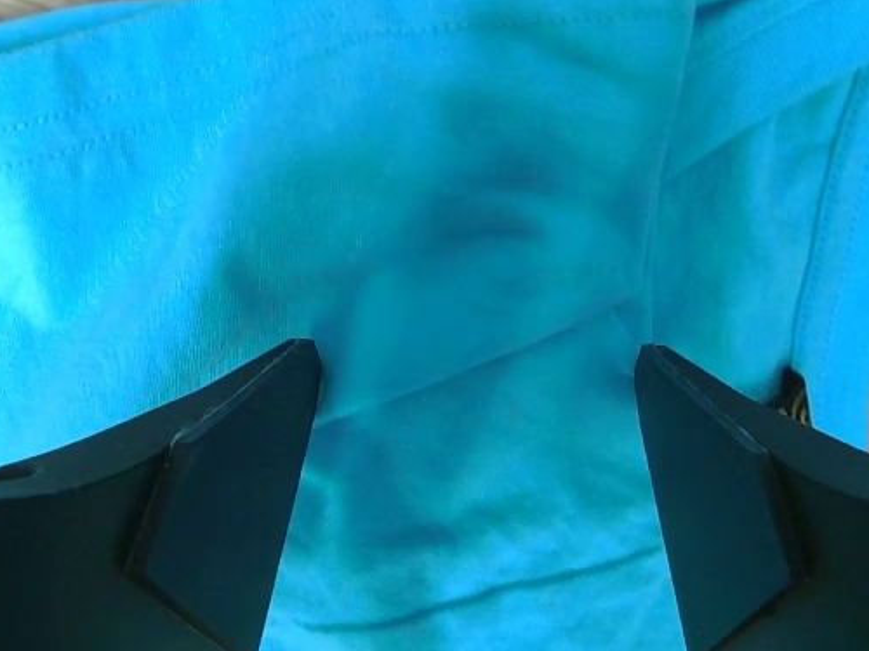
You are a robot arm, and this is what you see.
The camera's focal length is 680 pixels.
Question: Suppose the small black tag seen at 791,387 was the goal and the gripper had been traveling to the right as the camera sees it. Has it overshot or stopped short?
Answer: Stopped short

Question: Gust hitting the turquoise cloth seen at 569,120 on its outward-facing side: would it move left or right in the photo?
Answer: Left

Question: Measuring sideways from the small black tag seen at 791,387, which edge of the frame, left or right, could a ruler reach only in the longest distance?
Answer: Left

